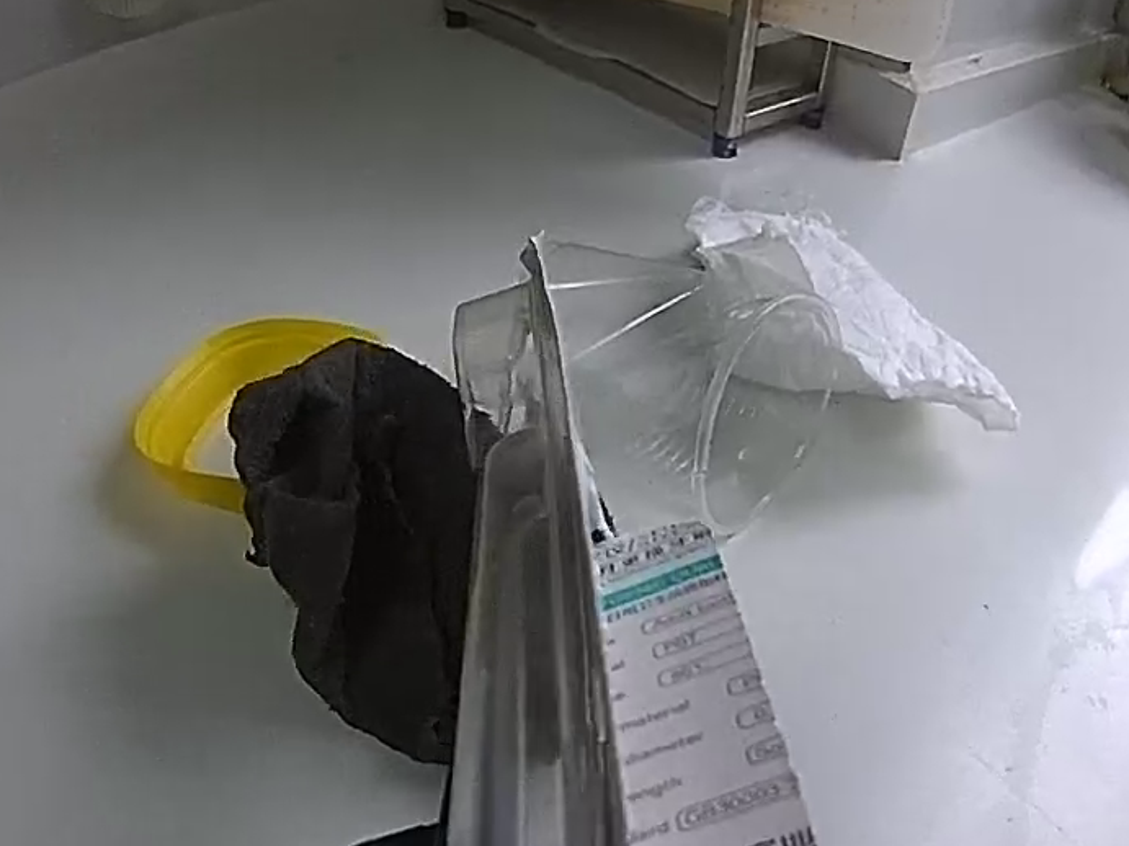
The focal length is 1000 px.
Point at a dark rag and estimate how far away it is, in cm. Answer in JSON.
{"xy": [348, 449], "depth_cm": 20.8}
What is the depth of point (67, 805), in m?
0.214
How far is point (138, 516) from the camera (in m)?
0.277
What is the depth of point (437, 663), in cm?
21.6
